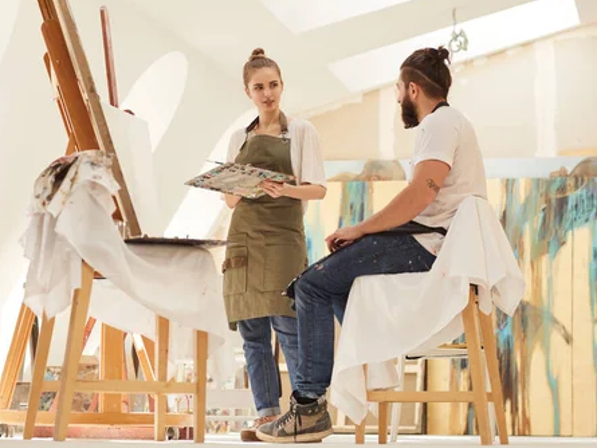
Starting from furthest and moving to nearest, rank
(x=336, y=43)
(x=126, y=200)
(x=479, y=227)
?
(x=336, y=43), (x=126, y=200), (x=479, y=227)

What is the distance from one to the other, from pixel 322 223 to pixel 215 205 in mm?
812

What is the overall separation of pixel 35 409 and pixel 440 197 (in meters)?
1.42

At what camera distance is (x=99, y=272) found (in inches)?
154

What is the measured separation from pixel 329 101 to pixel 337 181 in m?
0.65

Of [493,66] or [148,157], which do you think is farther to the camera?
[493,66]

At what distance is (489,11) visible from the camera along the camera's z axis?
8.75 meters

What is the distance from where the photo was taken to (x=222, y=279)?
183 inches

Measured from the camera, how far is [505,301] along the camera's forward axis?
154 inches

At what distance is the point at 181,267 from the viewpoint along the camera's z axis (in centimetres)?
406

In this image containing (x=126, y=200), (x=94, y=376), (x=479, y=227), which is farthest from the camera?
(x=94, y=376)

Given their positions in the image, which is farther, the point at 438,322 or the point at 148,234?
the point at 148,234

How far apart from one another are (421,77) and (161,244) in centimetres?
100

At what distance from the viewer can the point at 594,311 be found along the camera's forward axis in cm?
885

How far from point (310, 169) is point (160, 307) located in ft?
2.72

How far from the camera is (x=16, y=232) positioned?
6.68 m

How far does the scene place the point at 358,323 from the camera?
382 centimetres

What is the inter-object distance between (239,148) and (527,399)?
15.8 ft

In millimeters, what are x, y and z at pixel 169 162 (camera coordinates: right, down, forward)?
(-806, -382, 7860)

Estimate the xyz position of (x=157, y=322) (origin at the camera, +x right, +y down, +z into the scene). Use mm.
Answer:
(-489, 342, 4351)

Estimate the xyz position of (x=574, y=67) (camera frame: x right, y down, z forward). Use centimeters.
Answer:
(211, -120, 960)

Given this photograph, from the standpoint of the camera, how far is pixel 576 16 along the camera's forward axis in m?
9.42

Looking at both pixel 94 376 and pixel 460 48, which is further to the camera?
pixel 460 48
